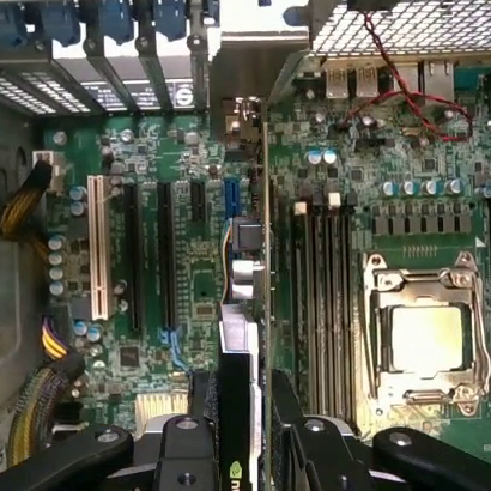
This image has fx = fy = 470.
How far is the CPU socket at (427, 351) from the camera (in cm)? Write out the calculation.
Physical size ≈ 8.2 cm
Edges: (425, 269), (429, 402)
Apparent size = sqrt((429 - 425)^2 + (402 - 269)^2) = 133 px
Distance = focal length * physical size / apparent size = 470 * 8.2 / 133 = 29.0 cm
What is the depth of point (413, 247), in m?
0.291
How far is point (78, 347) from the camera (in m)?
0.288
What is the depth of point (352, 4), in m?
0.163
